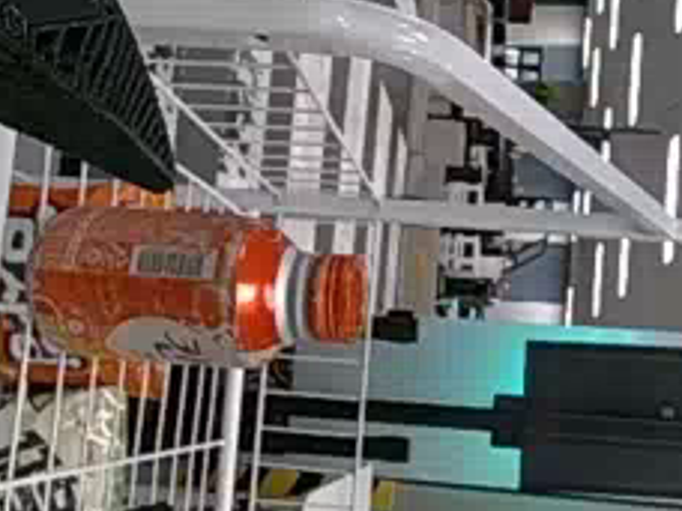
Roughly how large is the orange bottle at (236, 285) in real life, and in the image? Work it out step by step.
Real size ≈ 13.1 cm
Edges: (30, 278), (365, 290)
Apparent size = √((365 − 30)² + (290 − 278)²) = 335 px
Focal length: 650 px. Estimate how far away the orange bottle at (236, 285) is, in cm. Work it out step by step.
Depth = focal length × real size ÷ apparent size = 650 × 13.1 ÷ 335 = 25.4 cm
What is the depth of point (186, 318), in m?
0.249
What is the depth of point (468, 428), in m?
1.363
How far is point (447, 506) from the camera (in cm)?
211.7
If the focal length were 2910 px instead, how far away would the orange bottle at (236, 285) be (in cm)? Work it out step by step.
Depth = focal length × real size ÷ apparent size = 2910 × 13.1 ÷ 335 = 113.8 cm
